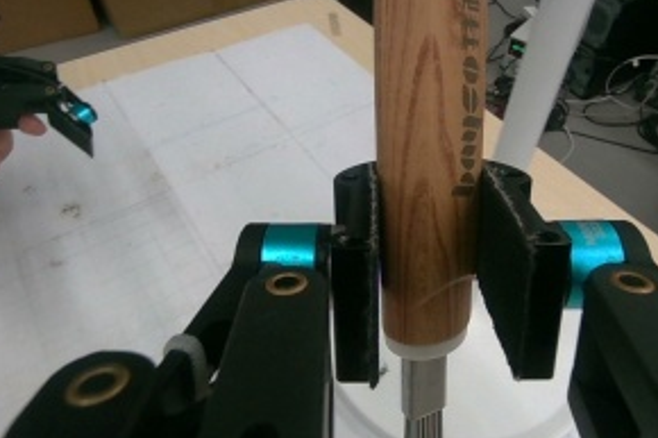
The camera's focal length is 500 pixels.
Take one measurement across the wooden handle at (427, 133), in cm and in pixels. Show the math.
Physical size: about 2.0 cm
Opposite edges: (377, 133), (482, 133)
Apparent size = 482 - 377 = 105 px
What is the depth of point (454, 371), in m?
0.327
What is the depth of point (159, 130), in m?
0.495
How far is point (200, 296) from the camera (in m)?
0.367
